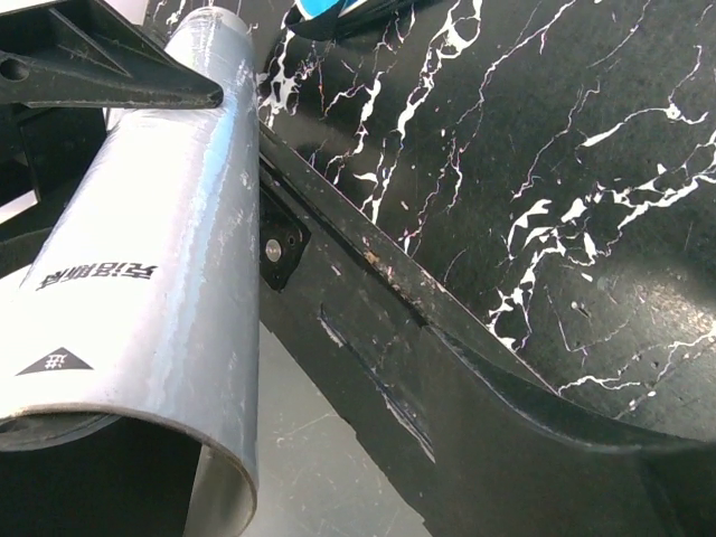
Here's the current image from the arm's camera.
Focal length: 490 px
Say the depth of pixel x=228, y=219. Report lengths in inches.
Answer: 5.9
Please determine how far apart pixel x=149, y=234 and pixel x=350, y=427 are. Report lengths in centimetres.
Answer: 31.5
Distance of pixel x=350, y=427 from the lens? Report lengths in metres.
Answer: 0.399
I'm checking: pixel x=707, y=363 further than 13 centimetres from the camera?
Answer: Yes.
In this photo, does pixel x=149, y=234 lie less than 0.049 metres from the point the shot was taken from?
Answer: No.
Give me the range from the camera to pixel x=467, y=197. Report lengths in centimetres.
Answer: 30.4
